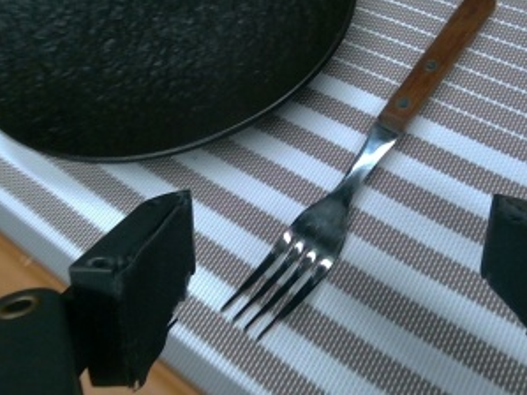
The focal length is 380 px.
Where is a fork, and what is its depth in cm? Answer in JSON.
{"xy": [305, 251], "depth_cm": 16.2}
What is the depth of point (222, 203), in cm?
17.5
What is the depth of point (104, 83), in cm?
20.1
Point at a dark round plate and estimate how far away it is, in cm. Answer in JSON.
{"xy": [126, 64], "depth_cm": 20.7}
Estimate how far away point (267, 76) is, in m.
0.183
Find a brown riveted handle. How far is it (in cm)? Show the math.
Position in the image: (455, 37)
Endpoints: (425, 51), (449, 69)
Span in pixels = √((449 - 425)² + (69 - 51)²) = 30 px
Real span ≈ 1.5 cm
Depth = focal length × real span / span in pixels = 380 × 1.5 / 30 = 19.0 cm
